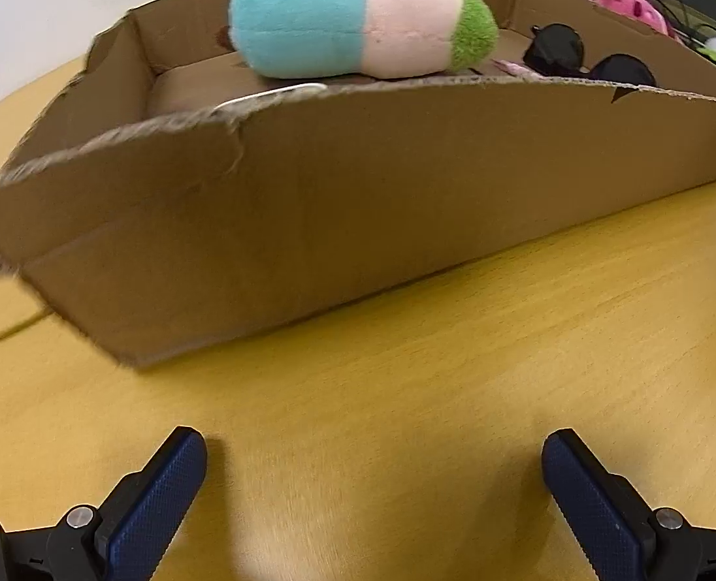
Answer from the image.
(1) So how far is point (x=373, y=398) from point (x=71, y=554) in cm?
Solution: 9.8
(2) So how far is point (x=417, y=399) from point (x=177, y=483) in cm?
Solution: 7.7
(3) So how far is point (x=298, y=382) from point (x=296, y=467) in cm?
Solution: 2.8
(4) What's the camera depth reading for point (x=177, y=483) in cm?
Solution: 8.5
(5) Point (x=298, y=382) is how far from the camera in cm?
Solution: 12.9
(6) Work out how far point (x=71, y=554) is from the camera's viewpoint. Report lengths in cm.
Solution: 4.6
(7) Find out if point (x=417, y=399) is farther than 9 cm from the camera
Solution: Yes.
